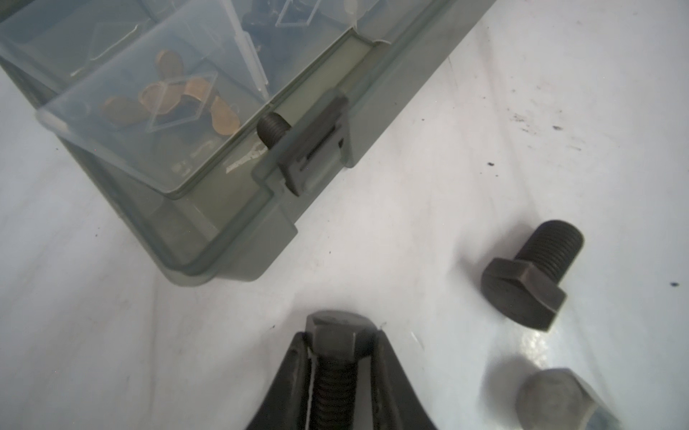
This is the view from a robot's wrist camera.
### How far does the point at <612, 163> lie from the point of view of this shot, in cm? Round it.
12 centimeters.

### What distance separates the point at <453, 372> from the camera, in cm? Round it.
It's 9 centimeters away.

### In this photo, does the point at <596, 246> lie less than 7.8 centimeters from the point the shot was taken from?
Nope

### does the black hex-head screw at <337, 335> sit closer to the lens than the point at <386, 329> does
Yep

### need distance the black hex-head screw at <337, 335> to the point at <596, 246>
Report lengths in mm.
roughly 118 millimeters

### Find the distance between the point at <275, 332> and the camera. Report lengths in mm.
Approximately 103 millimeters.

